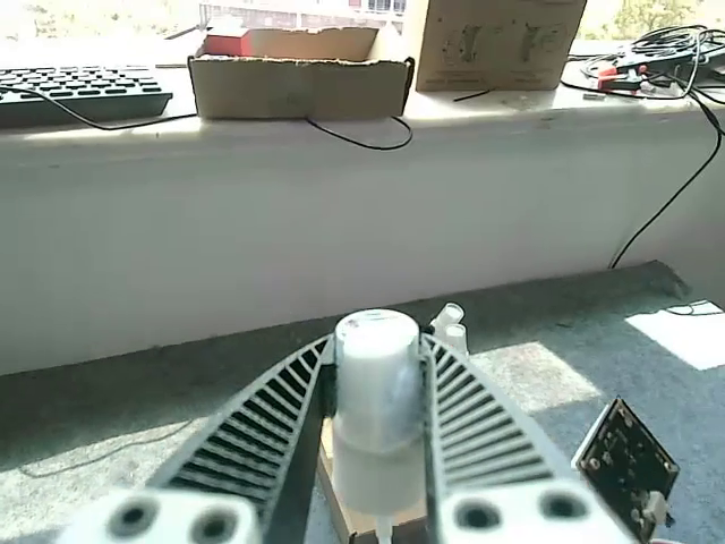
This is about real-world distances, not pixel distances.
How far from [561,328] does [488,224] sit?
160mm

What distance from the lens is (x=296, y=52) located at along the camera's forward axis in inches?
19.82

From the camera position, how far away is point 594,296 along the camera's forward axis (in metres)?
0.709

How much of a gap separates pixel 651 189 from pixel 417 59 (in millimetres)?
395

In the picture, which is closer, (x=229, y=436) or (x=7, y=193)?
(x=229, y=436)

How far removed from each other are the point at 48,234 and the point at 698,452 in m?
0.659

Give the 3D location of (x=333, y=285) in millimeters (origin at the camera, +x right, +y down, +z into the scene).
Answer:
(-34, 16, 617)

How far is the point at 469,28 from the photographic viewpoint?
0.519 meters

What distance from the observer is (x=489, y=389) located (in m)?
0.108

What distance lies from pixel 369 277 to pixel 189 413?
0.254 m

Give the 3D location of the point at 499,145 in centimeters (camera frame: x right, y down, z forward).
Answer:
(15.4, -14.2, 57.5)

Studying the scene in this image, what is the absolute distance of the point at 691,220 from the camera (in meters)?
0.753

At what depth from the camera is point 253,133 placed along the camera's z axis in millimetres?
441

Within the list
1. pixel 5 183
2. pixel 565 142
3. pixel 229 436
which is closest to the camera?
pixel 229 436

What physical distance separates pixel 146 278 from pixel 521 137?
435mm

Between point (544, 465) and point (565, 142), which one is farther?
point (565, 142)

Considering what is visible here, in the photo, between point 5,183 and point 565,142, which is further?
point 565,142

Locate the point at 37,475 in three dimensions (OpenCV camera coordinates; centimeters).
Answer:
(-28.4, 17.8, 44.9)

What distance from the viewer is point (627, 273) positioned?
2.486ft

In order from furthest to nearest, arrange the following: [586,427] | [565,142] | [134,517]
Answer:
[565,142] > [586,427] > [134,517]

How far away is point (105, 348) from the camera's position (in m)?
0.560

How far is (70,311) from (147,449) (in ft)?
0.539

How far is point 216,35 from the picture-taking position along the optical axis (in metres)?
0.422
